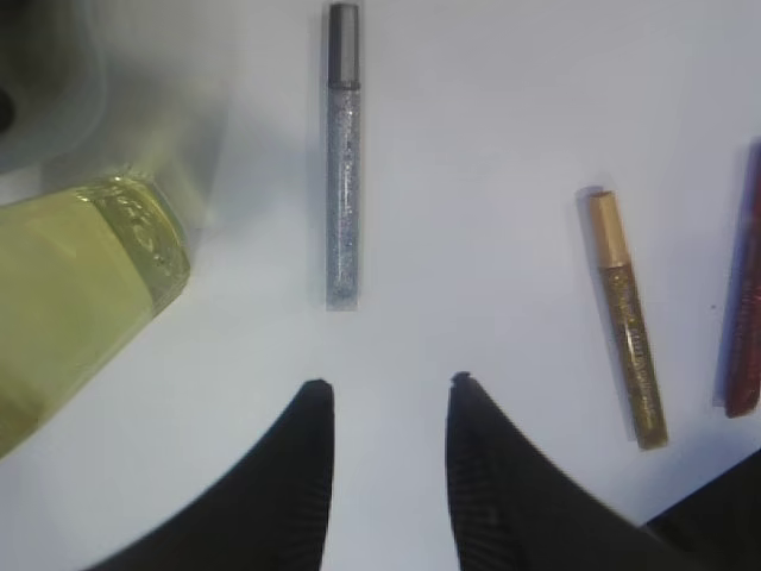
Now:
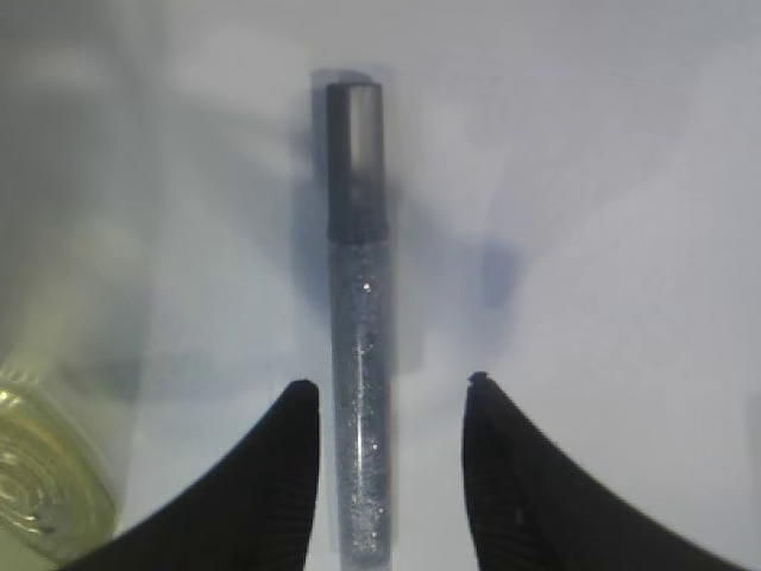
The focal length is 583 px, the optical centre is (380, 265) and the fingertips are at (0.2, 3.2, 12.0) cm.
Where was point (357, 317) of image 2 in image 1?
[342, 131]
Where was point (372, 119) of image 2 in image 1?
[353, 27]
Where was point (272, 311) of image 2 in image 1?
[292, 135]
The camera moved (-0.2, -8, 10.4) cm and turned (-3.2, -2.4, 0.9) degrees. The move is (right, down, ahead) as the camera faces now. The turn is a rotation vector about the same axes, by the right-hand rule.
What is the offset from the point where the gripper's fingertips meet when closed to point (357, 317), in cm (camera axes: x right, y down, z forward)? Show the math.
Match in image 1: (342, 131)
Lens distortion: small
With the camera's turn undone = (342, 131) rotated by (3.2, 2.4, -0.9) degrees = (364, 97)
Disparity in y = 97 − 317 = -220 px
Pixels from centre = 97 − 265 = -168 px
Depth = (focal length × move down − pixels from centre × move ahead) / disparity = (583 × (-8) − (-168) × 10.4) / (-220) = (-4664 − (-1747.2)) / (-220) = -2916.8 / (-220) = 13.3 cm
Right of the camera = (x − centre x) × depth / focal length = (357 − 380) × 13.3 / 583 = -0.5 cm
Down from the camera = (y − centre y) × depth / focal length = (317 − 265) × 13.3 / 583 = 1.2 cm
Offset = (right, down, depth) − fingertips = (-0.5, 1.2, 13.3) − (0.2, 3.2, 12.0) = (-0.7, -2.0, 1.3) cm
Is that point where the fingertips would close? no
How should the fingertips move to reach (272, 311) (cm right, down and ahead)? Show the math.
Match in image 1: (292, 135)
Lens distortion: small
With the camera's turn undone = (292, 135) rotated by (3.2, 2.4, -0.9) degrees = (313, 102)
Disparity in y = 102 − 311 = -209 px
Pixels from centre = 102 − 265 = -163 px
Depth = (focal length × move down − pixels from centre × move ahead) / disparity = (583 × (-8) − (-163) × 10.4) / (-209) = (-4664 − (-1695.2)) / (-209) = -2968.8 / (-209) = 14.2 cm
Right of the camera = (x − centre x) × depth / focal length = (272 − 380) × 14.2 / 583 = -2.6 cm
Down from the camera = (y − centre y) × depth / focal length = (311 − 265) × 14.2 / 583 = 1.1 cm
Offset = (right, down, depth) − fingertips = (-2.6, 1.1, 14.2) − (0.2, 3.2, 12.0) = (-2.8, -2.1, 2.2) cm
Is that point where the fingertips would close? no
